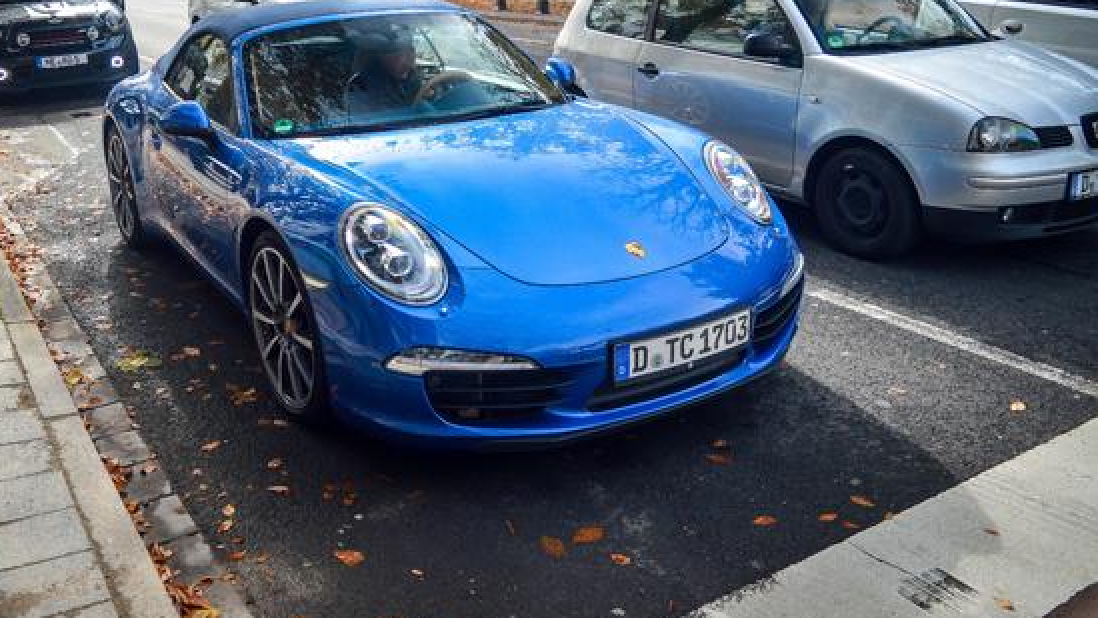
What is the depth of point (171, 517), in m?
3.566
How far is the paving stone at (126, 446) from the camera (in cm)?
410.9
